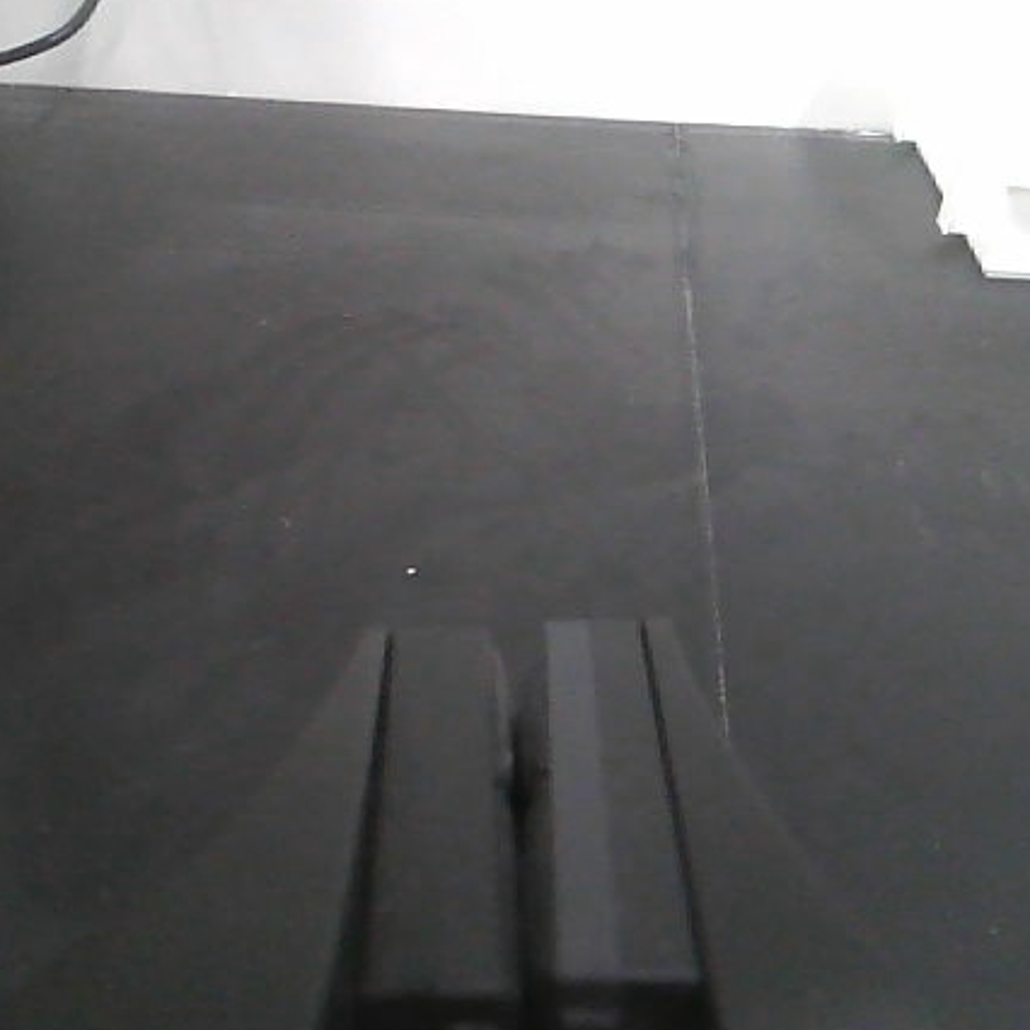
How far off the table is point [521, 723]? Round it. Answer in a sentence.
Its height is 16 cm.
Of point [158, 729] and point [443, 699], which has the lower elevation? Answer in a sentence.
Point [158, 729] is lower.
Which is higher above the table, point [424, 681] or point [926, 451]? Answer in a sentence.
It's point [424, 681].
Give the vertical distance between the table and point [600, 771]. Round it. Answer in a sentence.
It's 17 cm up.
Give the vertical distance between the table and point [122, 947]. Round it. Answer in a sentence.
Its height is 18 cm.
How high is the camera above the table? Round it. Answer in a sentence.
It's 24 cm up.
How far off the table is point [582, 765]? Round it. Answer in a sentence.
Its height is 17 cm.
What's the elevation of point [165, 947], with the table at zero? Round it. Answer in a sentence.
Its height is 18 cm.
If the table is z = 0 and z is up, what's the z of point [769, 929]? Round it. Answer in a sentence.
Its height is 18 cm.
